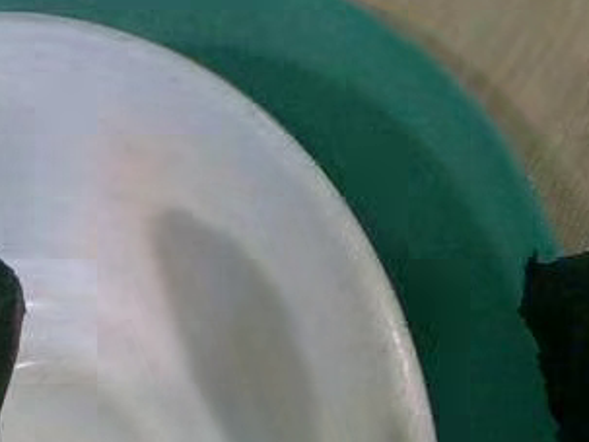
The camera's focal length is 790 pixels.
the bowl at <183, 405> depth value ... 13.2 centimetres
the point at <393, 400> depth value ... 9.2 centimetres
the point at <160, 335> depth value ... 13.5 centimetres
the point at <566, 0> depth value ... 17.0 centimetres
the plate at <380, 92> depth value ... 16.1 centimetres
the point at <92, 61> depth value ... 12.1 centimetres
